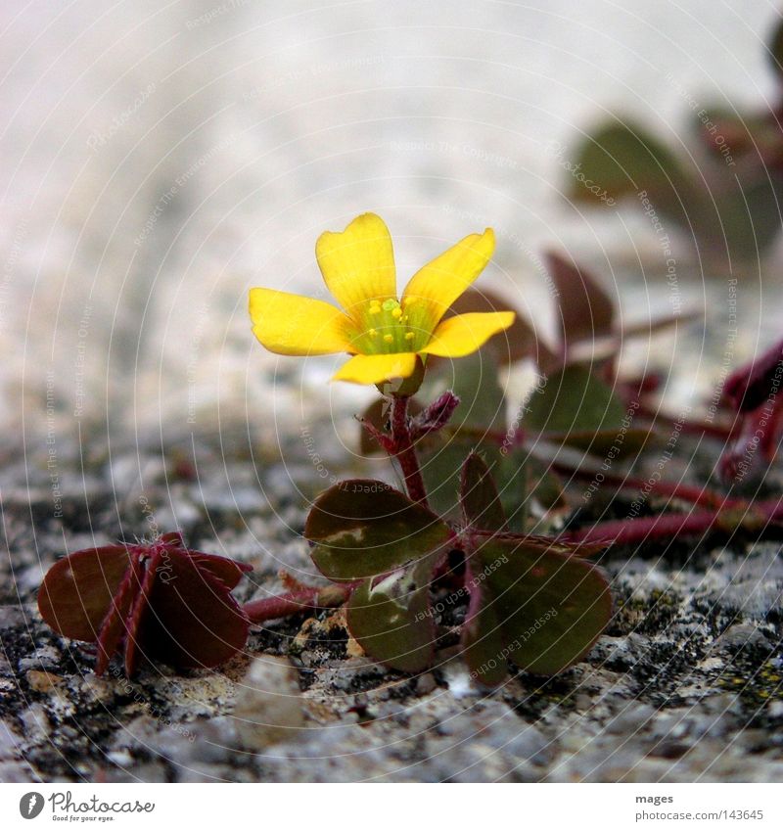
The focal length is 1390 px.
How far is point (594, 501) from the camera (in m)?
0.07
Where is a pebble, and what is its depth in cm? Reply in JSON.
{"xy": [268, 704], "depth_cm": 6.3}
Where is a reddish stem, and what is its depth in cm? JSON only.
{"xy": [656, 487], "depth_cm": 7.5}
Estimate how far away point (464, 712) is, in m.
0.06
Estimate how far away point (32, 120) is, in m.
0.10
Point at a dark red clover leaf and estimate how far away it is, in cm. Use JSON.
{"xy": [148, 603], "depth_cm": 6.2}
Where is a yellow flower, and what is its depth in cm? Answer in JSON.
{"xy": [379, 305], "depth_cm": 6.4}
